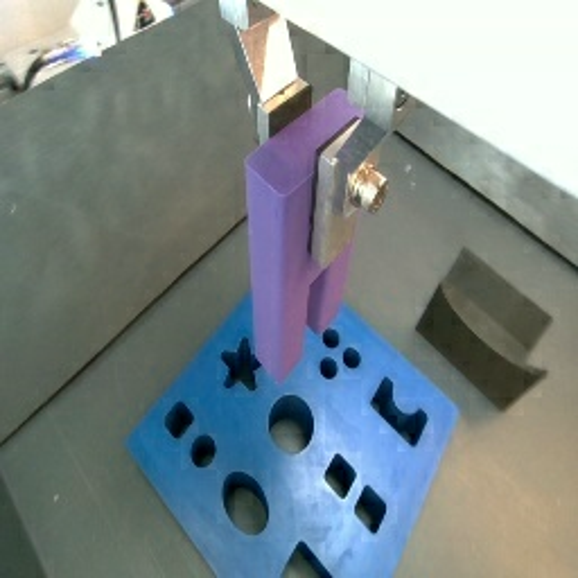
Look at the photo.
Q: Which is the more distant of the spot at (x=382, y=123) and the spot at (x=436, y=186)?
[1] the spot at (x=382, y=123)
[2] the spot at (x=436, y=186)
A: [2] the spot at (x=436, y=186)
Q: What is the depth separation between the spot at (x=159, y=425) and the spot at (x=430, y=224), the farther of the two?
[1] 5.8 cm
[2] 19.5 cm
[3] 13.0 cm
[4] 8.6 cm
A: [2] 19.5 cm
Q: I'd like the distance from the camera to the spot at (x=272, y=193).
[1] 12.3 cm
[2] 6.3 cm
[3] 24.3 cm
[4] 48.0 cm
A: [1] 12.3 cm
